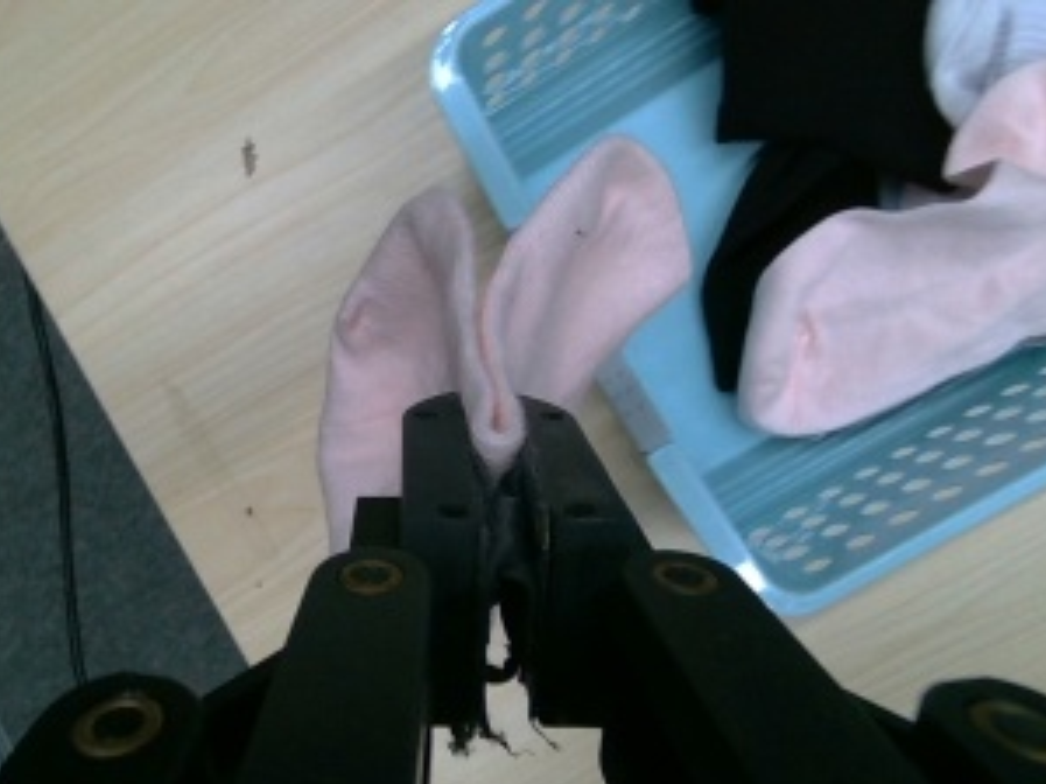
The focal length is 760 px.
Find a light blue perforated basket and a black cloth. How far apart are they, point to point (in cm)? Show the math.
Light blue perforated basket: pixel (816, 512), depth ~ 27.5 cm
Black cloth: pixel (809, 183), depth ~ 28.0 cm
Offset in the image plane ~ 12.1 cm
Depth offset = 28.0 - 27.5 = 0.5 cm
Total distance = sqrt(offset in the image plane**2 + depth offset**2) = sqrt(12.1**2 + 0.5**2) = 12.1 cm
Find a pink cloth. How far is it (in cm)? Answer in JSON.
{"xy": [592, 267], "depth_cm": 13.5}
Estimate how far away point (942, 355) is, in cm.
26.8
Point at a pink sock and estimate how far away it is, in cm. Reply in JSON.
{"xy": [907, 292], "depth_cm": 26.7}
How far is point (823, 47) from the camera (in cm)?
27.2
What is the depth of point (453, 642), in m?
0.082
